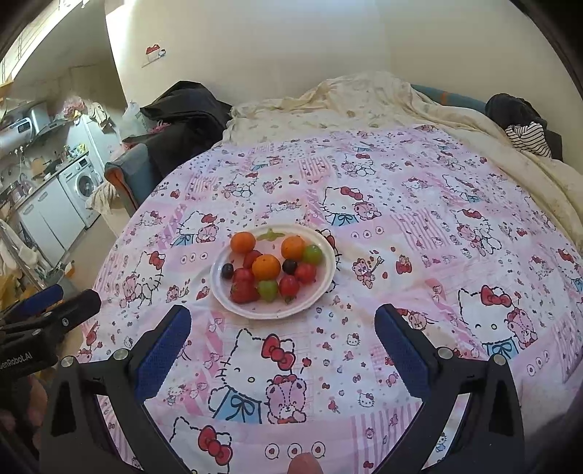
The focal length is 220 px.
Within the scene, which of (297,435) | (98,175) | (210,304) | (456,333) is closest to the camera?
(297,435)

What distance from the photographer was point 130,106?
0.875m

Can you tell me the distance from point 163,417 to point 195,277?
244mm

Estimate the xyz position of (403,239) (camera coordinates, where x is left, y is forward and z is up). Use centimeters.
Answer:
(-19.8, 33.0, 0.5)

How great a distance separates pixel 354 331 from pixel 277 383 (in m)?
0.112

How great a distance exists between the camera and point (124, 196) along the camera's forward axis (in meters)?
0.539

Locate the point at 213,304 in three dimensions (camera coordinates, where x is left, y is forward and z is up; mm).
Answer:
(105, 325, -95)

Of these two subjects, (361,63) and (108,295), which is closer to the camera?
(108,295)

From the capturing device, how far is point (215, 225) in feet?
1.507

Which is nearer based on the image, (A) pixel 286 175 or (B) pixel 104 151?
(A) pixel 286 175

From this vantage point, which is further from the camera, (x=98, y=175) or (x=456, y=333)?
(x=98, y=175)

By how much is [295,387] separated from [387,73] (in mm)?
1708

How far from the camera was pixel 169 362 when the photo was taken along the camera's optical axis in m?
0.081

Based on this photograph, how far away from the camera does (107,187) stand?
71.7 centimetres

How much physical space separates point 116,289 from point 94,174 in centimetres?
286.0

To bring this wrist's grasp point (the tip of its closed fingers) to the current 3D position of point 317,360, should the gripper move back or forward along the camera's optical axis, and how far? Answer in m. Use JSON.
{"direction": "forward", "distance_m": 0.108}

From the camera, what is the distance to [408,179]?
0.470m

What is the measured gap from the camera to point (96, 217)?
2116 millimetres

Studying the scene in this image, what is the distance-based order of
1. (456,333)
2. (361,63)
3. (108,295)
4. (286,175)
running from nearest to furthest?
(456,333) < (108,295) < (286,175) < (361,63)

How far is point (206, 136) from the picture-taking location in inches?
43.80

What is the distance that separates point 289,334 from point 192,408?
157 millimetres

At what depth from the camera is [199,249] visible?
408mm

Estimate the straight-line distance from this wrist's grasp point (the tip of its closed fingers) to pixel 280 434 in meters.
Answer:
0.161

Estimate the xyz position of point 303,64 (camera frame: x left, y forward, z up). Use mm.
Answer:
(-147, 1209, 1251)

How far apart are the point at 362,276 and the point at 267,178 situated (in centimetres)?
39.7

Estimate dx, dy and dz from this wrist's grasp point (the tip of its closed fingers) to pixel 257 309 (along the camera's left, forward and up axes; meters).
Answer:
(0.038, 0.185, -0.059)

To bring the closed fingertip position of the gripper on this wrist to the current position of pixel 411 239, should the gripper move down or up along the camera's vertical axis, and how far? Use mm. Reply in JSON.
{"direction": "up", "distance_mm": 41}
